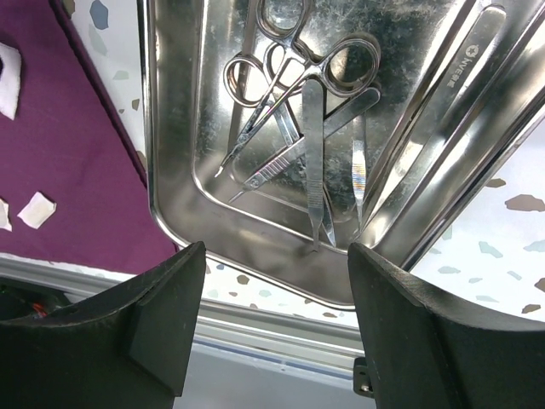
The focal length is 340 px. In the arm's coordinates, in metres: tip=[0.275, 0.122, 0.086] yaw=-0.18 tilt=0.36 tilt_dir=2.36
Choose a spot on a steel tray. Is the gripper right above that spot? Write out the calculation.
Steel tray: pixel (174, 196)
Where the gripper would land: (311, 170)
Error right in the picture ≈ -0.091 m
Error up in the picture ≈ -0.029 m
Picture right, in the arm's axes = (cos(yaw), sin(yaw)) = (cos(-0.18), sin(-0.18)) = (0.984, -0.179)
Picture up, in the arm's axes = (-sin(yaw), cos(yaw)) = (0.179, 0.984)
Move = error right · picture right + error up · picture up = -0.091 · (0.984, -0.179) + (-0.029) · (0.179, 0.984) = (-0.095, -0.012) m
Goal = tip + move = (0.275, 0.122) + (-0.095, -0.012) = (0.180, 0.110) m
Length of the move = √((-0.095)² + (-0.012)²) = 0.096 m
Lined up (within 0.02 m)? 0.096 ≥ 0.02, so no
